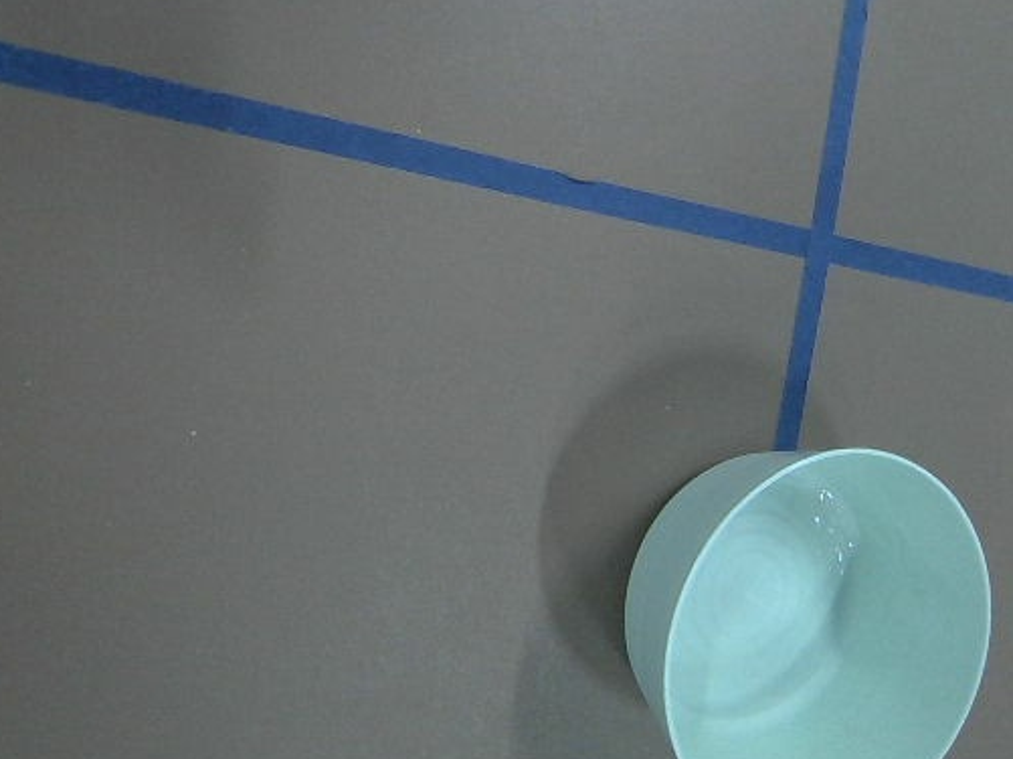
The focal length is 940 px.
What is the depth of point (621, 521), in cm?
30.1
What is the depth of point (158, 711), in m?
0.256
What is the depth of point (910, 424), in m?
0.340
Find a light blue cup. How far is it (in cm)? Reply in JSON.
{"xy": [809, 606], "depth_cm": 32.4}
